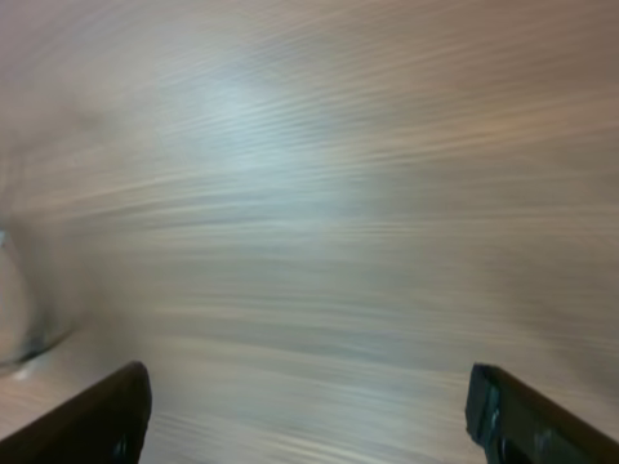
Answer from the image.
1. How much extra distance from the camera does point (334, 315) have compared with point (461, 26)? I need it in m. Round it.
approx. 0.05m
2. I need the actual distance from point (72, 294) to point (368, 133), not the on-screen one. I need it in m. Round it.
approx. 0.25m
3. how far apart point (461, 26) and point (342, 258)
I need it in m. Round it.
approx. 0.10m
4. What's the camera's distance to point (123, 382)? I need it in m. Round it.
approx. 0.08m
5. Find the distance between point (368, 133) and the camera. I need it in m. Round it.
approx. 0.17m
6. What is the distance between point (47, 351) and point (334, 315), measured point to point? I need it in m. Round it.
approx. 0.28m
7. Depth check: which is nearer the camera, point (342, 258) or point (72, 294)?
point (342, 258)
8. camera to point (47, 351) distance pls
I need it in m. Round it.
approx. 0.34m
